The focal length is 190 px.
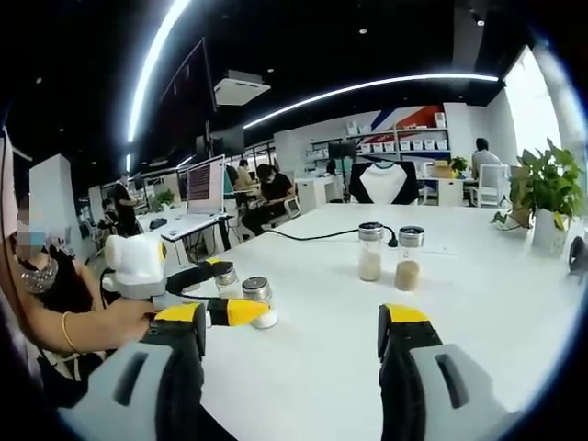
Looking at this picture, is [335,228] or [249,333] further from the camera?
[335,228]

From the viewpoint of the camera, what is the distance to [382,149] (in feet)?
14.50

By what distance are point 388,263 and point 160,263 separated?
48.3 cm

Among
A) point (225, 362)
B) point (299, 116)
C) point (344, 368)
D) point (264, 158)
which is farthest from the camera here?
point (264, 158)

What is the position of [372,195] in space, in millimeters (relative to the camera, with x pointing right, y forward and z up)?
(526, 1173, 158)

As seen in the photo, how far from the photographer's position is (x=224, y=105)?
3.17 metres

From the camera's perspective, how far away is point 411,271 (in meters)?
0.32

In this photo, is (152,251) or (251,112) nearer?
(152,251)

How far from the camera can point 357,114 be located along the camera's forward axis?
4686mm

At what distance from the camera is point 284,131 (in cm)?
563.5

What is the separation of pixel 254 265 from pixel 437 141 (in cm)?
492.9

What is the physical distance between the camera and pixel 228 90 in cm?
252.2

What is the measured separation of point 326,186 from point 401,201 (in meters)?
2.90

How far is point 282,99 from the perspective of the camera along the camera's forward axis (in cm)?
389.2

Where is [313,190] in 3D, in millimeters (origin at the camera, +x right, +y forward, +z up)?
(414, 3541, 534)

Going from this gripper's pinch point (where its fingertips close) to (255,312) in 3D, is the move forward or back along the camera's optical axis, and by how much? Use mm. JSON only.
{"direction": "forward", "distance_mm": 64}

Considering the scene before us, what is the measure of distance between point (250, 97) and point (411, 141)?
3801mm

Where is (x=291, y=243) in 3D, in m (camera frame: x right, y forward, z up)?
(0.001, 0.696, -0.085)

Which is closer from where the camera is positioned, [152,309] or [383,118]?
[152,309]

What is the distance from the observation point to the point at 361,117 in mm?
4652

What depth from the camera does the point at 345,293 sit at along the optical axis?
36.9 cm

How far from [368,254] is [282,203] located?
186.9 centimetres

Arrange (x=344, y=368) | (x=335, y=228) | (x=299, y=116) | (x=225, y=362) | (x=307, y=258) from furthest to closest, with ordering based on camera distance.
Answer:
(x=299, y=116)
(x=335, y=228)
(x=307, y=258)
(x=225, y=362)
(x=344, y=368)

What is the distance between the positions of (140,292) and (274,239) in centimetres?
60.9

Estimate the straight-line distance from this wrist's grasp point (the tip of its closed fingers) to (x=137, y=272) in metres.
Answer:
0.18

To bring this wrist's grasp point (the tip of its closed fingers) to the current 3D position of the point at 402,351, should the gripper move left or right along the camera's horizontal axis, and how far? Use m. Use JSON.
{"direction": "right", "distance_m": 0.035}

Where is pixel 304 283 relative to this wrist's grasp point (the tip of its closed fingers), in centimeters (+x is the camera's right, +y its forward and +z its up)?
(1.9, 30.6, -9.3)
